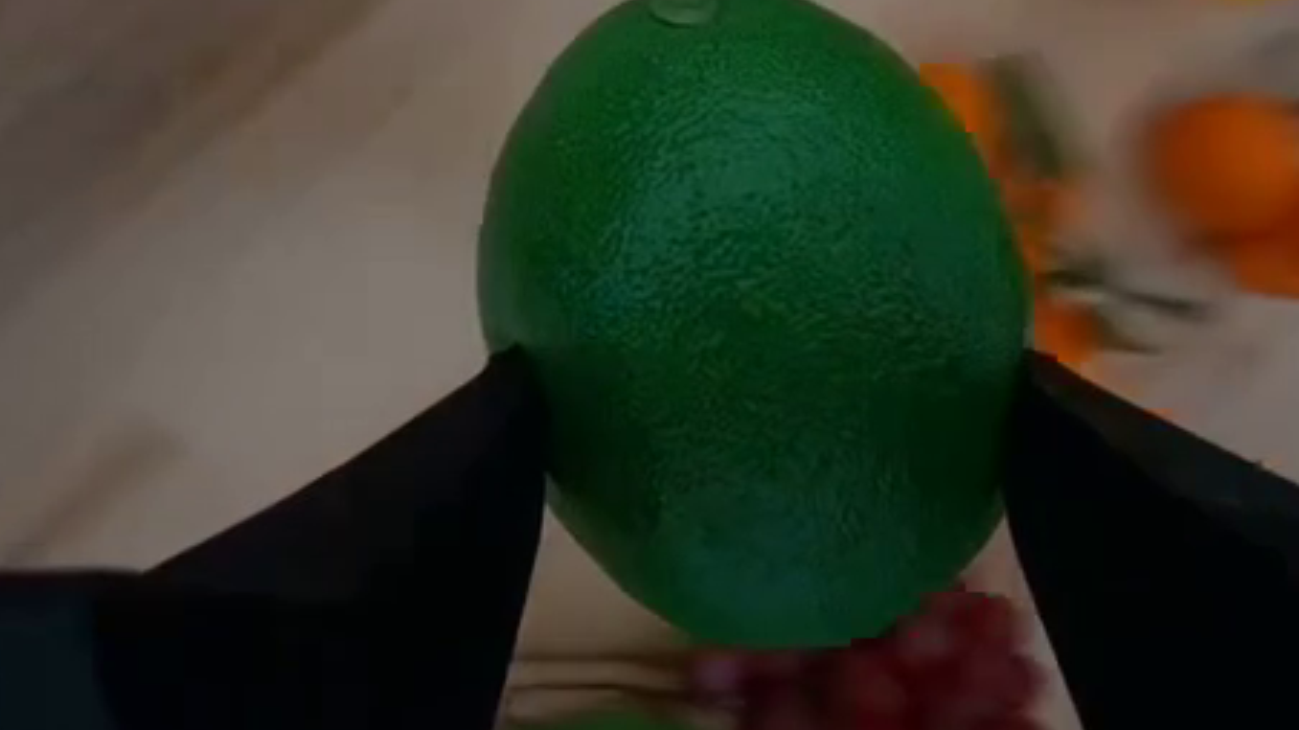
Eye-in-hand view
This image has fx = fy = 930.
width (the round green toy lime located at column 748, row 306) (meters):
0.05
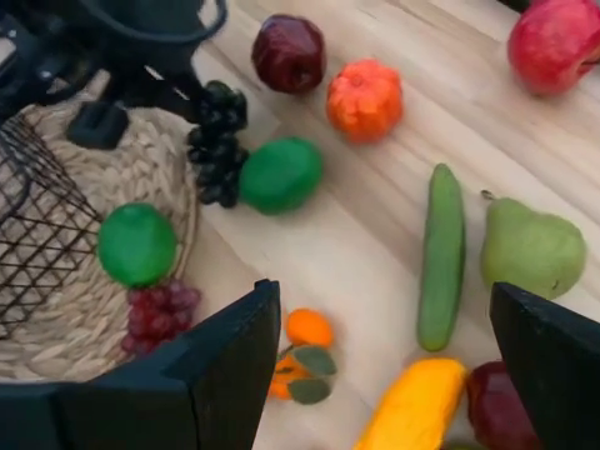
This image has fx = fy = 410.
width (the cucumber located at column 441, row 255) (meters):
0.04
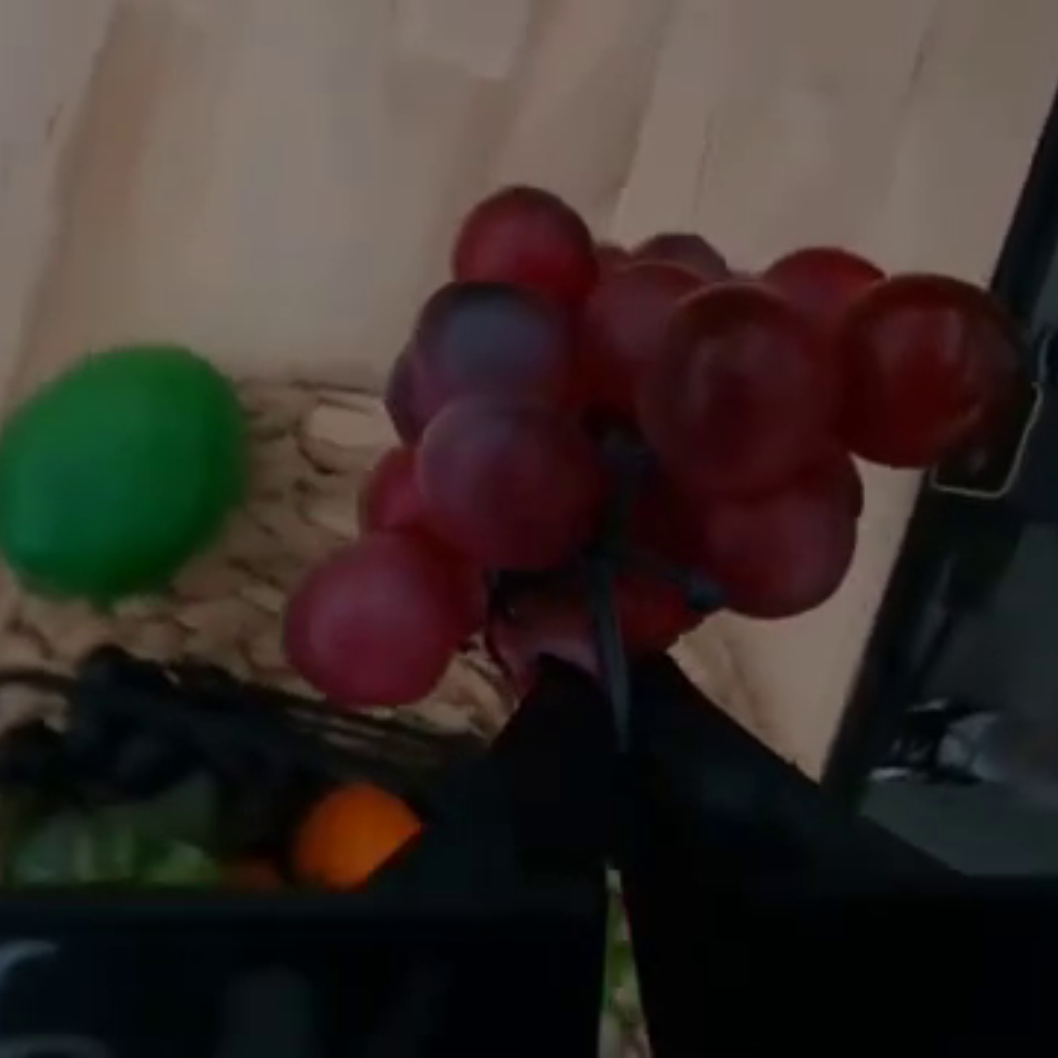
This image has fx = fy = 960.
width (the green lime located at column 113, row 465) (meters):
0.08
